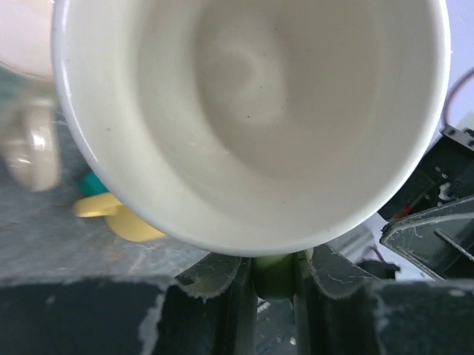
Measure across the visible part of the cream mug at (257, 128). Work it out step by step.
True span ≈ 8.9 cm
Edges: (70, 128), (435, 128)
Span in pixels = 435 − 70 = 365 px
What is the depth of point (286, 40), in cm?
12.1
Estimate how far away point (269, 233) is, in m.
0.09
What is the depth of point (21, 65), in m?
0.20
